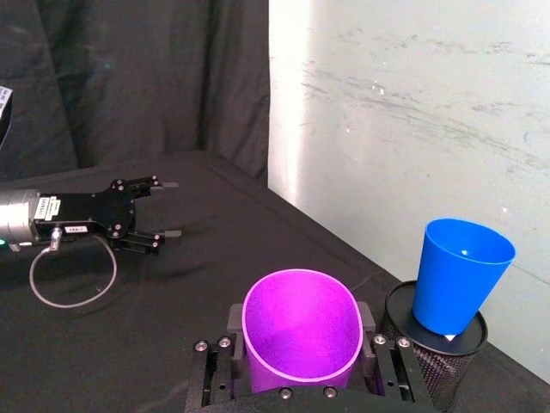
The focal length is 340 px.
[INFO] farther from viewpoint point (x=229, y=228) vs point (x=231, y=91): point (x=231, y=91)
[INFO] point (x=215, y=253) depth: 51cm
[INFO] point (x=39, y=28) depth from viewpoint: 62cm
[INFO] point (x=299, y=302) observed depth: 17cm
